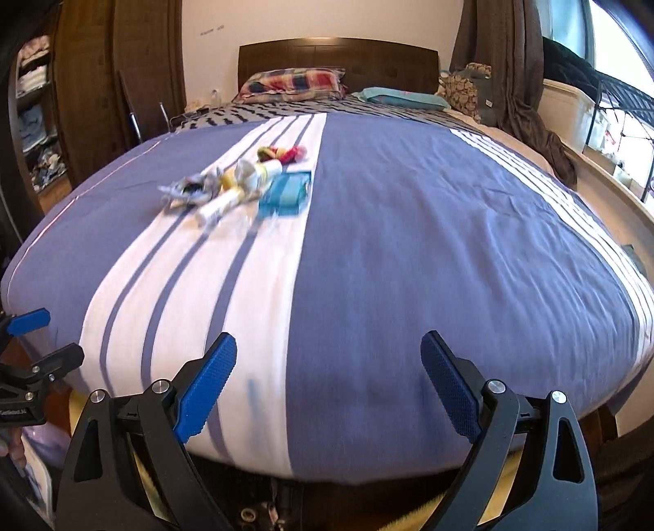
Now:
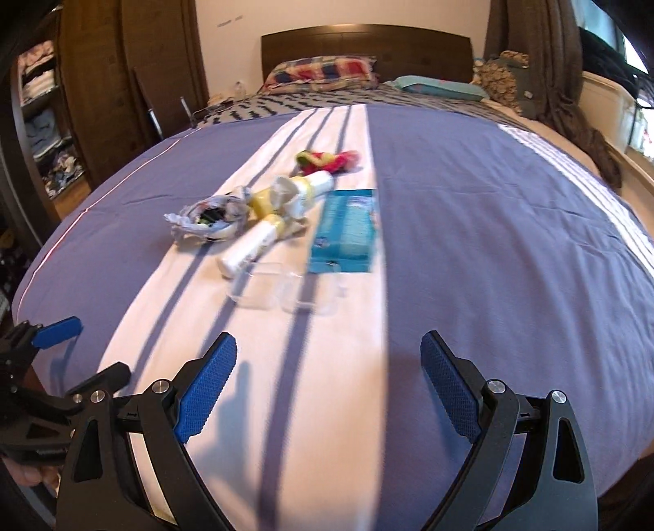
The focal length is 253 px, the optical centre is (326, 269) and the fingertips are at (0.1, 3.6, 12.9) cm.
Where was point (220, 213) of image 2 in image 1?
[199, 187]
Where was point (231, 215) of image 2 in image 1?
[207, 187]
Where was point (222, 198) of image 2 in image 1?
[201, 176]
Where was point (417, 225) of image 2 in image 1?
[340, 192]
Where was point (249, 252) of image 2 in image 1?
[218, 209]
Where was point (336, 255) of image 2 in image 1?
[275, 205]
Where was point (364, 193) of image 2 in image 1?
[304, 173]
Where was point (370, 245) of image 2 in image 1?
[301, 201]
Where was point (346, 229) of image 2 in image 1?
[285, 191]
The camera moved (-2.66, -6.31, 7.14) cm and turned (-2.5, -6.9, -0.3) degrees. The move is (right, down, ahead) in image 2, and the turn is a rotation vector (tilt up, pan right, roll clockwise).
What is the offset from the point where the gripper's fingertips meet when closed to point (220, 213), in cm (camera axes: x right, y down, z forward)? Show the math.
Same point in image 1: (199, 187)
Lens distortion: too large to triangulate
Estimated depth ≈ 20.6 cm
Right of the camera ≈ -9.4 cm
Down from the camera ≈ -4.9 cm
Offset = (right, down, depth) - fingertips = (-9.4, -4.9, 20.6) - (0.1, 3.6, 12.9) = (-9.5, -8.5, 7.7) cm
Between the fingers? no
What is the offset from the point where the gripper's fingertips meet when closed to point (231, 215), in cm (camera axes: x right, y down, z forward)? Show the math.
Same point in image 1: (207, 187)
Lens distortion: too large to triangulate
Estimated depth ≈ 20.2 cm
Right of the camera ≈ -8.1 cm
Down from the camera ≈ -4.6 cm
Offset = (right, down, depth) - fingertips = (-8.1, -4.6, 20.2) - (0.1, 3.6, 12.9) = (-8.2, -8.2, 7.3) cm
Between the fingers? no
